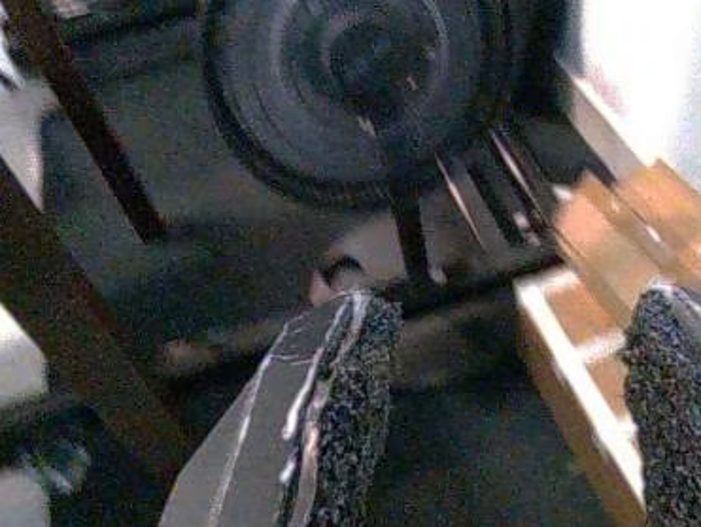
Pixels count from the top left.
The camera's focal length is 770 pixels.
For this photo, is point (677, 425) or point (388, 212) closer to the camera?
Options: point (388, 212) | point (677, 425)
point (677, 425)
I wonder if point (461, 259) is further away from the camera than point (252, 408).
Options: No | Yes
Yes
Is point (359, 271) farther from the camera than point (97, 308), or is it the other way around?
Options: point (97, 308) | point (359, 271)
point (359, 271)
